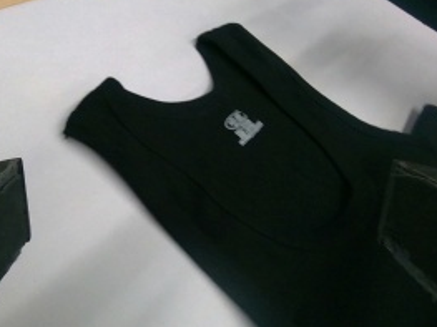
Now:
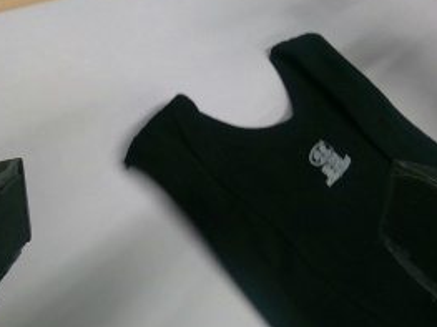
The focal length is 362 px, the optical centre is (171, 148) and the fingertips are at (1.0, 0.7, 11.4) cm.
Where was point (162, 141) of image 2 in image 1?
[94, 115]
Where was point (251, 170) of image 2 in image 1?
[172, 134]
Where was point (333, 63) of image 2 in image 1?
[250, 47]
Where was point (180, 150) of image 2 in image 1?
[110, 121]
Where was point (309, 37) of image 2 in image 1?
[230, 26]
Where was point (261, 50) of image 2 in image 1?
[188, 40]
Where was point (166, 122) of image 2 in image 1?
[98, 99]
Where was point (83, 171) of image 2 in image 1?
[30, 142]
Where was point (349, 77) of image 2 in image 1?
[265, 58]
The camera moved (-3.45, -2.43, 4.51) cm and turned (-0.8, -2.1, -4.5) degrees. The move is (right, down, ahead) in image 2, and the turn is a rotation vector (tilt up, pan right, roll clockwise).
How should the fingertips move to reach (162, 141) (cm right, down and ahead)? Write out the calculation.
In image 1: (94, 115)
Lens distortion: small
Corrected for the turn = (94, 115) rotated by (0.8, 2.1, 4.5) degrees = (111, 105)
Shift in x = 111 - 162 = -51 px
Pixels from centre = 111 - 171 = -60 px
Depth = (focal length × move right - pixels from centre × move ahead) / shift = (362 × (-3.45) - (-60) × 4.51) / (-51) = (-1248.9 - (-270.6)) / (-51) = -978.3 / (-51) = 19.2 cm
Right of the camera = (x - centre x) × depth / focal length = (162 - 171) × 19.2 / 362 = -0.5 cm
Down from the camera = (y - centre y) × depth / focal length = (141 - 148) × 19.2 / 362 = -0.4 cm
From the fingertips = (right, down, depth) - fingertips = (-0.5, -0.4, 19.2) - (1.0, 0.7, 11.4) = (-1.5, -1.1, 7.8) cm
Between the fingers? no
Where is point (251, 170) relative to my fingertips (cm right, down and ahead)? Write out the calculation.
In image 1: (172, 134)
Lens distortion: small
Corrected for the turn = (172, 134) rotated by (0.8, 2.1, 4.5) degrees = (187, 130)
Shift in x = 187 - 251 = -64 px
Pixels from centre = 187 - 171 = 16 px
Depth = (focal length × move right - pixels from centre × move ahead) / shift = (362 × (-3.45) - 16 × 4.51) / (-64) = (-1248.9 - 72.16) / (-64) = -1321.06 / (-64) = 20.6 cm
Right of the camera = (x - centre x) × depth / focal length = (251 - 171) × 20.6 / 362 = 4.6 cm
Down from the camera = (y - centre y) × depth / focal length = (170 - 148) × 20.6 / 362 = 1.3 cm
From the fingertips = (right, down, depth) - fingertips = (4.6, 1.3, 20.6) - (1.0, 0.7, 11.4) = (3.6, 0.6, 9.2) cm
Between the fingers? no
